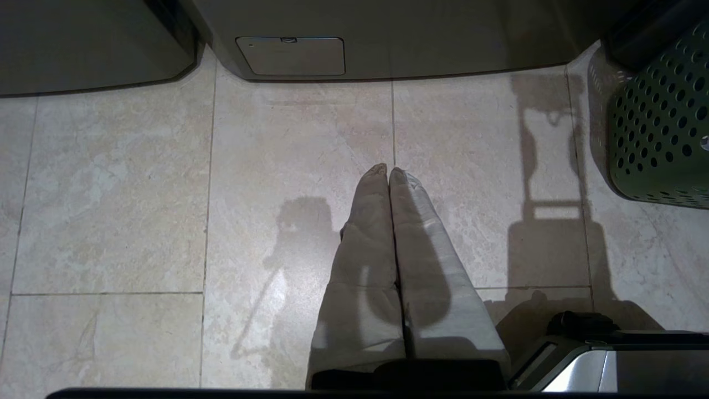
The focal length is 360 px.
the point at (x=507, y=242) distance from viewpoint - 0.629 m
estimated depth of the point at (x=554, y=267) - 0.622 m
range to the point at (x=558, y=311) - 0.612 m
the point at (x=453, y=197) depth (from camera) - 0.642 m
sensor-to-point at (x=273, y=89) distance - 0.675 m
